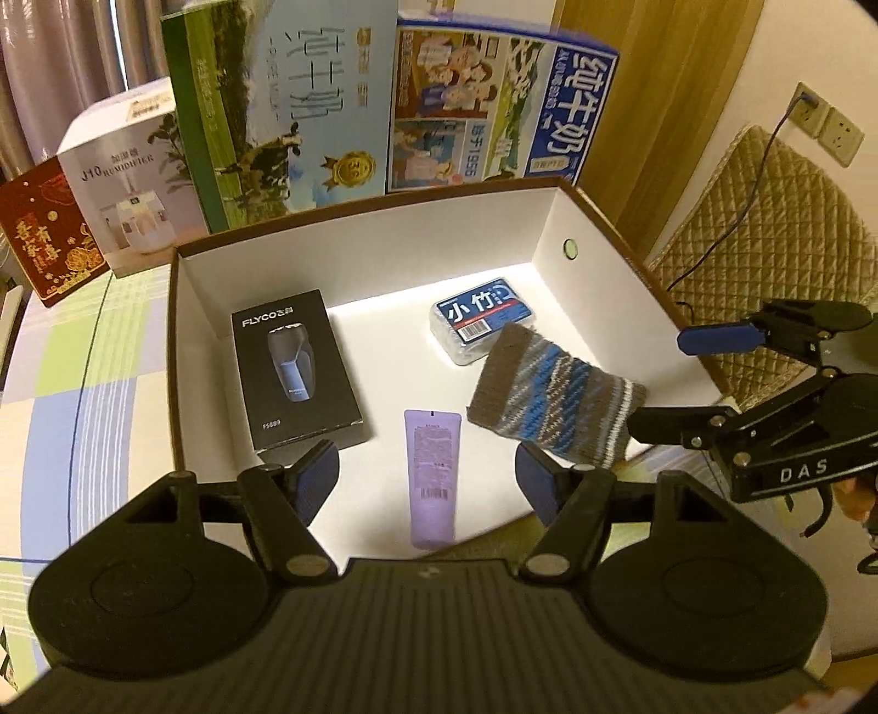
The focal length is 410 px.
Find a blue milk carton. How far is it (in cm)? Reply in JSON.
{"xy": [505, 105], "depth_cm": 41.4}
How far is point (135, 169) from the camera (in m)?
0.289
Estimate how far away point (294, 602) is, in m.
0.050
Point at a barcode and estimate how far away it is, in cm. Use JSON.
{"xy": [473, 330], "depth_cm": 34.5}
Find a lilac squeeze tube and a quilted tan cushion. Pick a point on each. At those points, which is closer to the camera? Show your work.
Lilac squeeze tube: at (432, 467), depth ≈ 28.5 cm
Quilted tan cushion: at (769, 242), depth ≈ 56.6 cm
Compare the depths: 28.5 < 56.6
Closer: lilac squeeze tube
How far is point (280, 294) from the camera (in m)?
0.333
